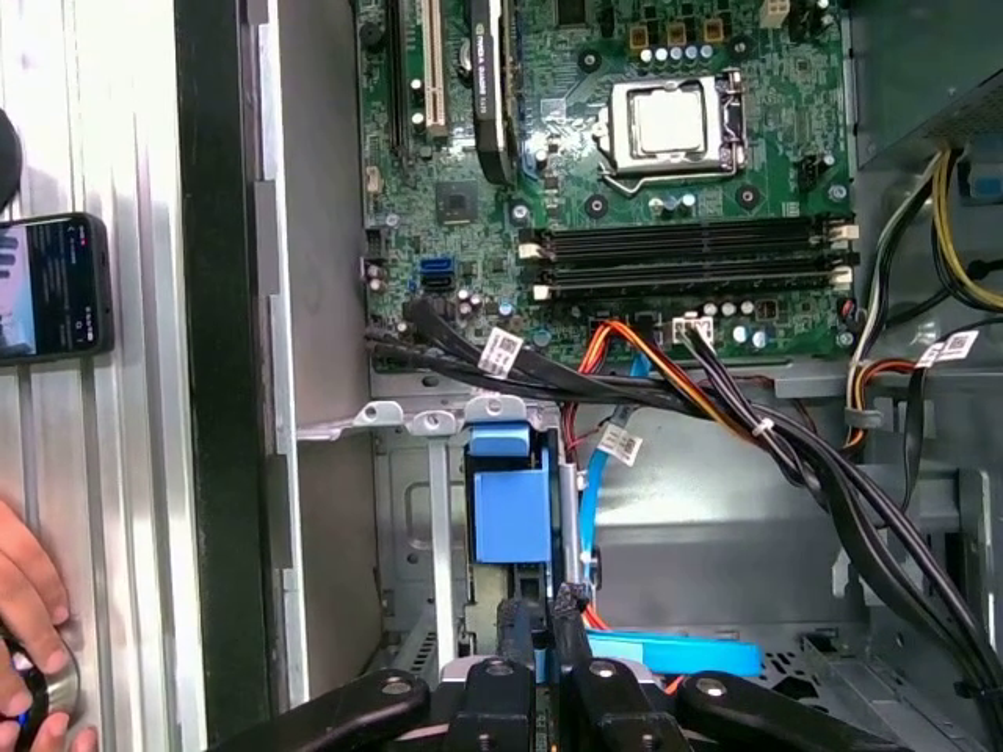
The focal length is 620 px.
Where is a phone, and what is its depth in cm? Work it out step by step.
Location: (47, 285)
Edge pixels: (48, 215), (58, 357)
Apparent size = √((58 - 48)² + (357 - 215)²) = 142 px
Physical size ≈ 7.9 cm
Distance = focal length · physical size / apparent size = 620 · 7.9 / 142 = 34.5 cm
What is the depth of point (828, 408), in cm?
31.2
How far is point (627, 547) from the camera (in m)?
0.329
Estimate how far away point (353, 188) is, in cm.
30.7
